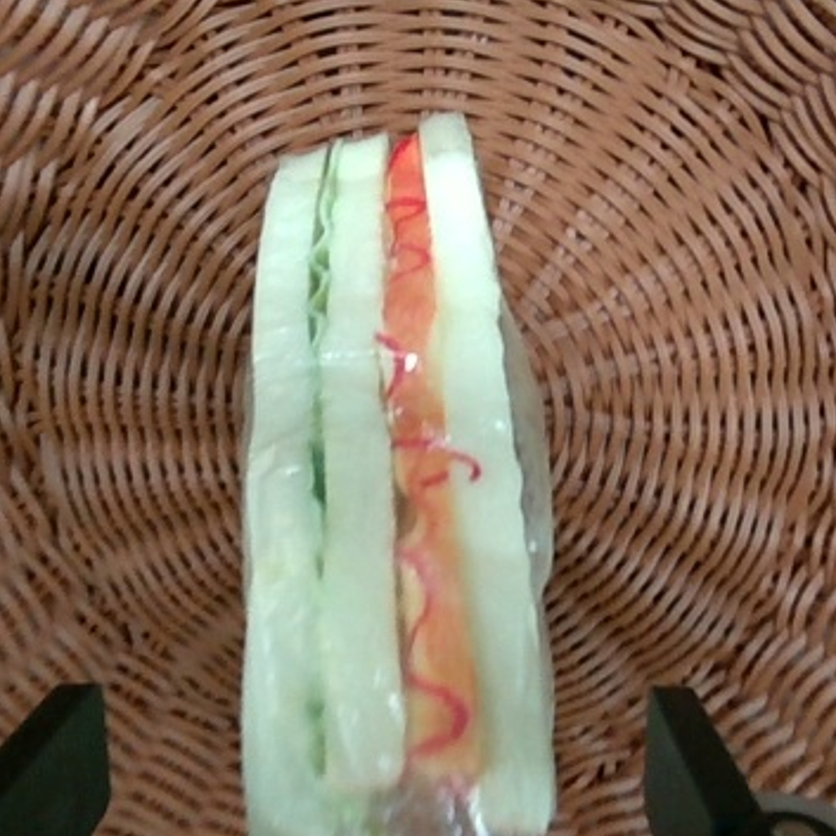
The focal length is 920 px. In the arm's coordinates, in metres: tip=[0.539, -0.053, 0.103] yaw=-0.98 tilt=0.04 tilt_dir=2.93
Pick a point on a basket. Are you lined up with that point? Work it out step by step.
Basket: pixel (825, 301)
Where the gripper would land: (383, 701)
Offset right in the image ≈ 0.107 m
Offset up in the image ≈ 0.063 m
Image right, in the arm's axes = (cos(yaw), sin(yaw)) = (cos(-0.98), sin(-0.98)) = (0.557, -0.830)
Image up, in the arm's axes = (-sin(yaw), cos(yaw)) = (0.830, 0.557)
Move = offset right * image right + offset up * image up = 0.107 * (0.557, -0.830) + 0.063 * (0.830, 0.557) = (0.112, -0.054) m
Goal = tip + move = (0.539, -0.053) + (0.112, -0.054) = (0.651, -0.107) m
Distance to move = sqrt(0.112^2 + (-0.054)^2) = 0.124 m
Lined up (within 0.02 m)? 0.124 >= 0.02, so no
